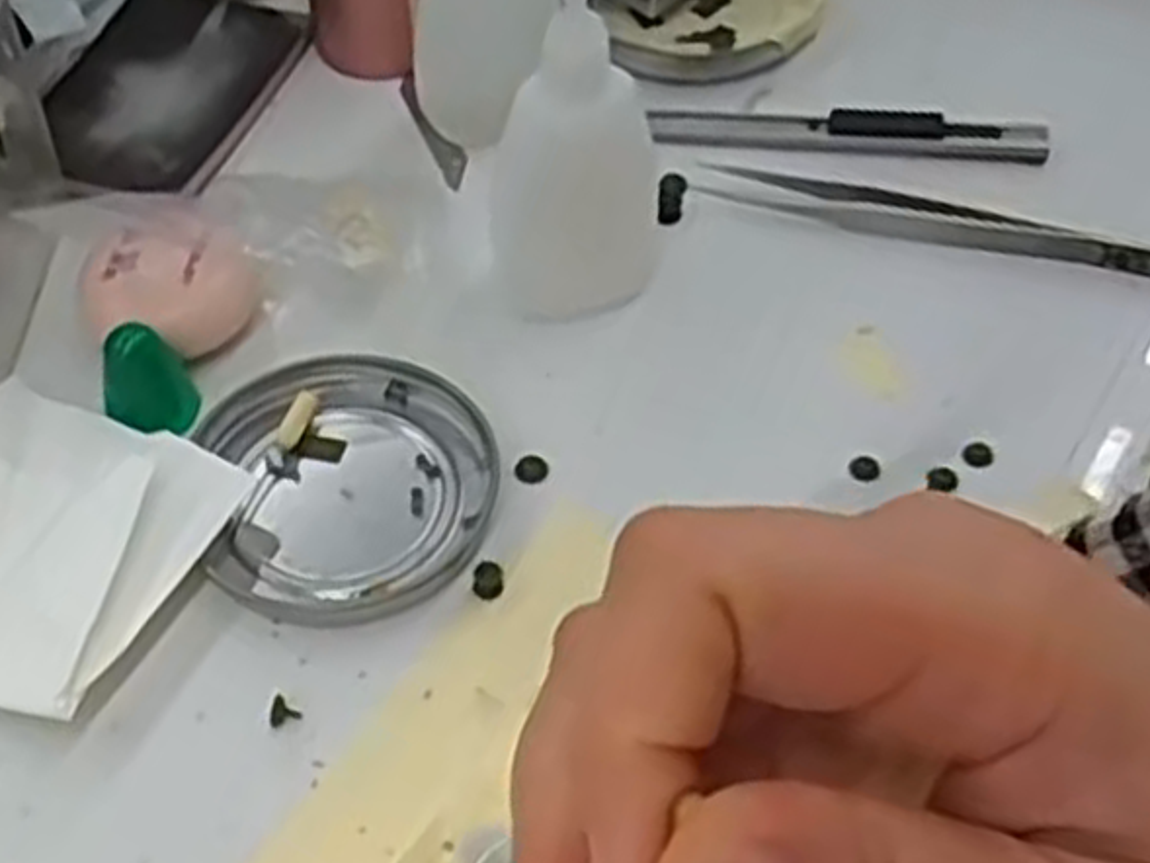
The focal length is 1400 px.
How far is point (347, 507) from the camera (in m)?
0.347
